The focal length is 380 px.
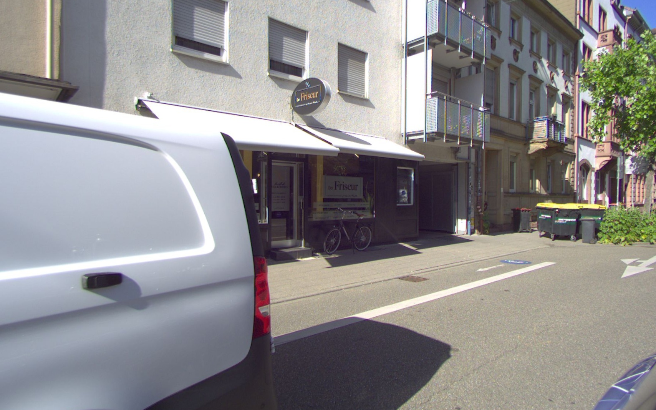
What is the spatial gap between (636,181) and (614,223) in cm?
2524

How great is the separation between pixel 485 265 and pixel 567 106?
18534mm

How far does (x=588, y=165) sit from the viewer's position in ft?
84.1

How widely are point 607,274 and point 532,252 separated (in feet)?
11.0

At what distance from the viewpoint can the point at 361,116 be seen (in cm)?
1096

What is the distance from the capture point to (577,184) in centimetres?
2333

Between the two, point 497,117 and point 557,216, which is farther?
point 497,117

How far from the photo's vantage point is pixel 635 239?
45.5 feet

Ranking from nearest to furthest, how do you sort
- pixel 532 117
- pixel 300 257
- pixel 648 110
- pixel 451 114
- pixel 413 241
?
pixel 300 257, pixel 451 114, pixel 413 241, pixel 648 110, pixel 532 117

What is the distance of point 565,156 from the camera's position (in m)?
22.0

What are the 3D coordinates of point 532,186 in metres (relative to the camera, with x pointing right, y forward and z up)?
(10.47, 19.70, 0.91)

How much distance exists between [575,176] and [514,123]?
866 cm

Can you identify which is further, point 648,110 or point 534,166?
point 534,166

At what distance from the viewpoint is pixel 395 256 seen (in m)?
9.82

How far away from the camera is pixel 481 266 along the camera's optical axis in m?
9.01

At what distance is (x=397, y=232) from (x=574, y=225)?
732cm

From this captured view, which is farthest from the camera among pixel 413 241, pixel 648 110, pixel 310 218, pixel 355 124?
pixel 648 110

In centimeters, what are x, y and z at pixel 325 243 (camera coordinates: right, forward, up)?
(-4, 964, -92)

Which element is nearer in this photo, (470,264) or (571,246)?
(470,264)

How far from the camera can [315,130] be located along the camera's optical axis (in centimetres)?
904

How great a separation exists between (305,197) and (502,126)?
11255mm

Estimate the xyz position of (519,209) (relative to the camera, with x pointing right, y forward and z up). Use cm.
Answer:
(838, 1684, -20)

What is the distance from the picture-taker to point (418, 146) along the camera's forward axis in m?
12.8
